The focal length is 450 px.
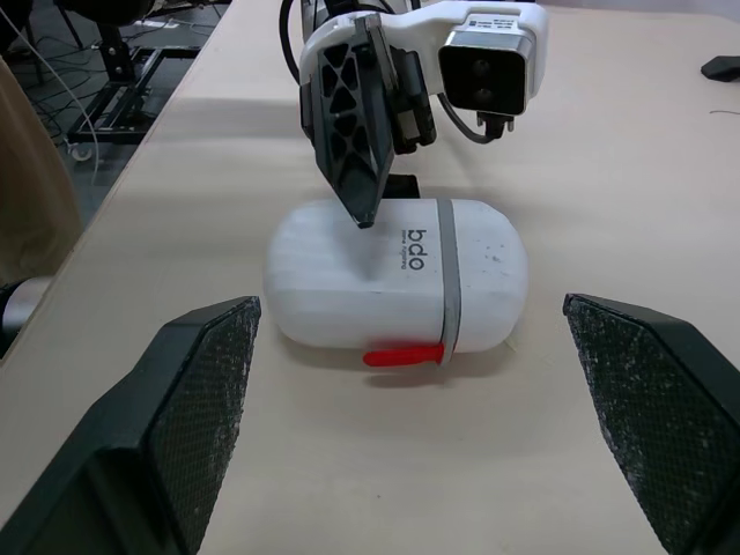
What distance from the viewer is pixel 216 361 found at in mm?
76

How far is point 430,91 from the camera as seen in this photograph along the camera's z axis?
0.685 feet

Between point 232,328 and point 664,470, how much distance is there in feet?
0.250

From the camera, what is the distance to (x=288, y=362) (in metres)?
0.196

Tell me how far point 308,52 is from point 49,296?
0.167 m

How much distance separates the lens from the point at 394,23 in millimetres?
192

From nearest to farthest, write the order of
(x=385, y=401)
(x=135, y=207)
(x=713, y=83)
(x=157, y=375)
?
(x=157, y=375) → (x=385, y=401) → (x=135, y=207) → (x=713, y=83)

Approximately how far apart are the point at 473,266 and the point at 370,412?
7.2 cm

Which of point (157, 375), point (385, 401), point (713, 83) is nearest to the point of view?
point (157, 375)

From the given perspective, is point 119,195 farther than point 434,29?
Yes

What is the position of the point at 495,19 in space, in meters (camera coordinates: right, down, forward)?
(0.050, -0.105, 0.183)

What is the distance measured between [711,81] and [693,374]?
0.511m

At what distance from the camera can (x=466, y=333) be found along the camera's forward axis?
0.176 metres

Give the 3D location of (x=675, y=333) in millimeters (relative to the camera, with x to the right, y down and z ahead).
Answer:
(48, 9, 71)

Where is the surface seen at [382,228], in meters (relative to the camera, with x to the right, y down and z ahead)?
(0.003, -0.020, 0.187)

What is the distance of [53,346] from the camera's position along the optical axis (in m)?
0.195

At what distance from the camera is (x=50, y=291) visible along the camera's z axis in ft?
0.702

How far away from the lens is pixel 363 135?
17.1cm

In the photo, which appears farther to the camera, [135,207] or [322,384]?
[135,207]

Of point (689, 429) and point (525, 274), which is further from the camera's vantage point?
point (525, 274)

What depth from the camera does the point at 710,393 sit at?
0.061m

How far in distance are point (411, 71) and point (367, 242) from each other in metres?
0.077
